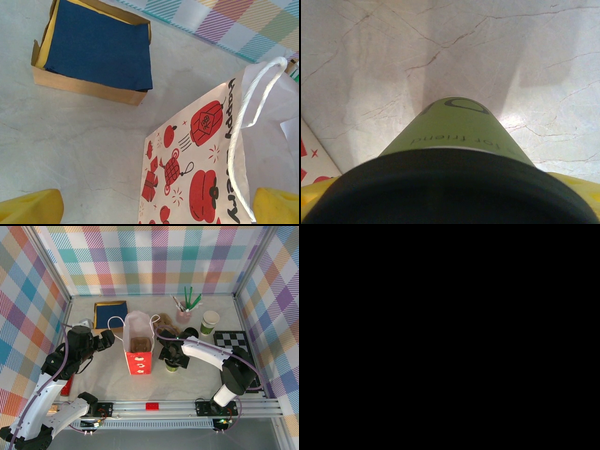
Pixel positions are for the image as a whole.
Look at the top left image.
**Question:** What move do the gripper fingers need, in their own frame, to reach the dark blue napkins at (97, 48), in centimetres?
**Answer:** Left by 12.0 cm, up by 2.9 cm, forward by 37.5 cm

**Question:** In the photo, does the red bag at (199, 179) appear to the left of the hand? Write 1 for yes and 0 for no.
**Answer:** 0

**Question:** What's the z-distance of the red bag at (199, 179) from the camera, in centimetres?
**Answer:** Around 23.4 cm

**Question:** Estimate the straight-line distance from the gripper tips to the box at (82, 86). [centimetres]
**Answer:** Around 32.8 cm

